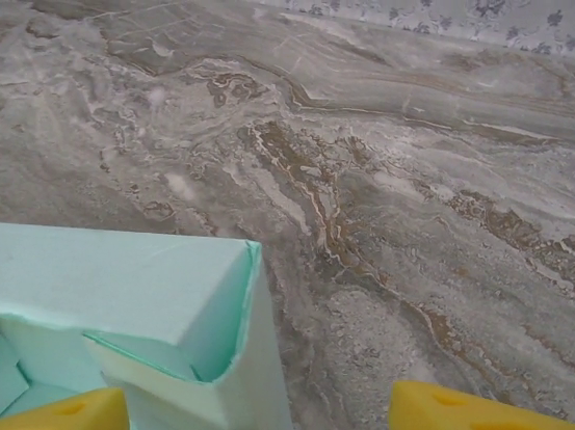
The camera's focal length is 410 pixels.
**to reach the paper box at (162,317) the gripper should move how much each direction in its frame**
0.020 metres left, 0.023 metres up and 0.002 metres forward

